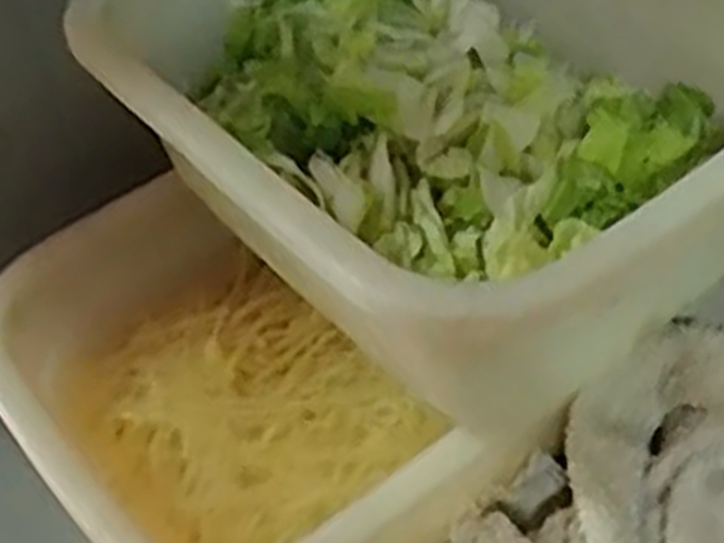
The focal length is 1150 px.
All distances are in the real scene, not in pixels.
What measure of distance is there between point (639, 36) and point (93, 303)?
0.28 metres

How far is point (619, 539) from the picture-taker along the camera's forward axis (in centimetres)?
44.2

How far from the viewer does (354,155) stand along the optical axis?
466 millimetres

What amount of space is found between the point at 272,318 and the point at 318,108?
12.6 centimetres

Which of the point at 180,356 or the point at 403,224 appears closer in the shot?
the point at 403,224

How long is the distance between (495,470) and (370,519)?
78 mm

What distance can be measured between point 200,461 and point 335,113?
158 millimetres

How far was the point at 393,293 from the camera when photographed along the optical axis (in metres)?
0.35

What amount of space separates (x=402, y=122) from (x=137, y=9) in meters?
0.13

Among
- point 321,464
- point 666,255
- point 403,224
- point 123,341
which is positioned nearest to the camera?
point 666,255

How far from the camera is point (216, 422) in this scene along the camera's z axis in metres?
0.51

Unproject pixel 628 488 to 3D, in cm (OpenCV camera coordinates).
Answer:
(11.0, 9.0, 47.0)

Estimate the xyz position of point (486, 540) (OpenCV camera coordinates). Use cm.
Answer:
(5.1, 10.9, 47.0)

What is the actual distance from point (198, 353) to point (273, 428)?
0.180 feet

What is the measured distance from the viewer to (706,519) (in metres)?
0.46

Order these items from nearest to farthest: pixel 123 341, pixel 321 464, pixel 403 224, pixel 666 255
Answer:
pixel 666 255
pixel 403 224
pixel 321 464
pixel 123 341

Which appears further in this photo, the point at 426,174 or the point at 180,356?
the point at 180,356

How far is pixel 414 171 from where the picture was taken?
468mm

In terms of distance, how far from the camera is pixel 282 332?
546mm

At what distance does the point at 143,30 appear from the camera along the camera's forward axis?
20.09 inches

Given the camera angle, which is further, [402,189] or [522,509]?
[522,509]

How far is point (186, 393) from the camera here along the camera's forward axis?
52.5 centimetres

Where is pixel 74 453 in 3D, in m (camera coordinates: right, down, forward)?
(-0.120, 0.076, 0.503)
